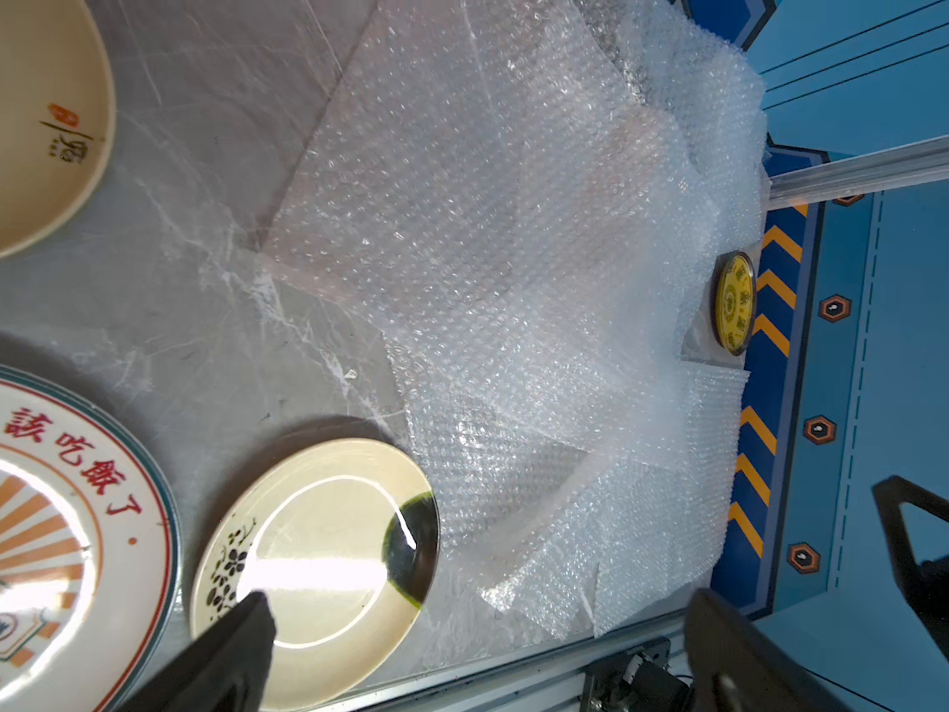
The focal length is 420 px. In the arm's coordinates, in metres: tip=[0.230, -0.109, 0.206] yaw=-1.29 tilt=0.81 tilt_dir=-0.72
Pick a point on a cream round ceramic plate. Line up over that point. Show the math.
Cream round ceramic plate: at (325, 539)
Where the gripper would land: (255, 450)
Offset right in the picture ≈ 0.037 m
Offset up in the picture ≈ -0.059 m
Picture right, in the arm's axes = (cos(yaw), sin(yaw)) = (cos(-1.29), sin(-1.29)) = (0.277, -0.961)
Picture up, in the arm's axes = (-sin(yaw), cos(yaw)) = (0.961, 0.277)
Move = offset right · picture right + offset up · picture up = 0.037 · (0.277, -0.961) + (-0.059) · (0.961, 0.277) = (-0.046, -0.052) m
Target = tip + move = (0.230, -0.109) + (-0.046, -0.052) = (0.184, -0.161) m
Length of the move = √((-0.046)² + (-0.052)²) = 0.069 m
Already lined up (within 0.02 m)? 0.069 ≥ 0.02, so no
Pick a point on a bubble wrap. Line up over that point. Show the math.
Bubble wrap: at (523, 193)
Where the gripper would land: (255, 450)
Offset right in the picture ≈ 0.209 m
Offset up in the picture ≈ 0.174 m
Picture right, in the arm's axes = (cos(yaw), sin(yaw)) = (cos(-1.29), sin(-1.29)) = (0.277, -0.961)
Picture up, in the arm's axes = (-sin(yaw), cos(yaw)) = (0.961, 0.277)
Move = offset right · picture right + offset up · picture up = 0.209 · (0.277, -0.961) + 0.174 · (0.961, 0.277) = (0.225, -0.153) m
Target = tip + move = (0.230, -0.109) + (0.225, -0.153) = (0.455, -0.262) m
Length of the move = √(0.225² + (-0.153)²) = 0.272 m
Already lined up (within 0.02 m)? 0.272 ≥ 0.02, so no
